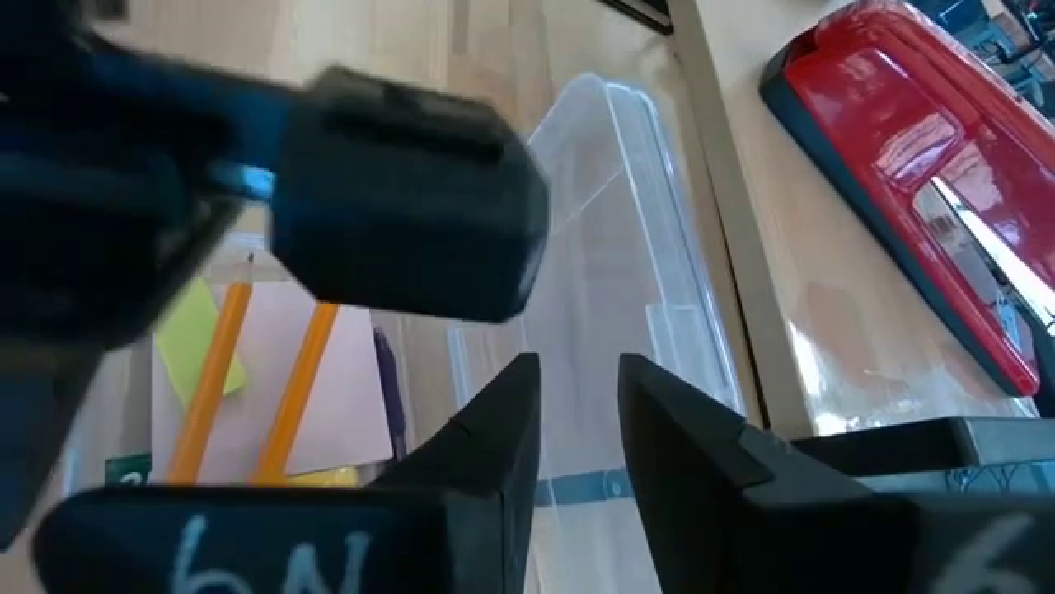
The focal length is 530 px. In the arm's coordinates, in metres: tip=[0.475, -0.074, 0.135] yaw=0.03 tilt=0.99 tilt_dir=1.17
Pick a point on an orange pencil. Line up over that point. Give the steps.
Orange pencil: pixel (281, 444)
Spot straight below the gripper: (361, 485)
Offset right in the picture ≈ -0.034 m
Offset up in the picture ≈ 0.011 m
Picture right, in the arm's axes = (cos(yaw), sin(yaw)) = (cos(0.03), sin(0.03)) = (1.000, 0.030)
Picture up, in the arm's axes = (-sin(yaw), cos(yaw)) = (-0.030, 1.000)
Move = offset right × picture right + offset up × picture up = -0.034 × (1.000, 0.030) + 0.011 × (-0.030, 1.000) = (-0.034, 0.010) m
Goal = tip + move = (0.475, -0.074) + (-0.034, 0.010) = (0.441, -0.064) m
Length of the move = √((-0.034)² + 0.010²) = 0.035 m
Lined up already (within 0.02 m)? 0.035 ≥ 0.02, so no
